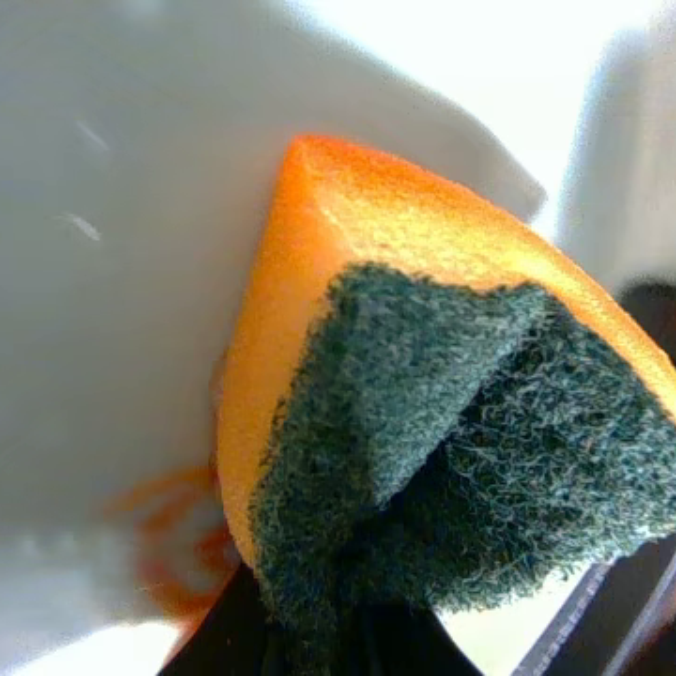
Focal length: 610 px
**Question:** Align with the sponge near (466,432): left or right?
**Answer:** right

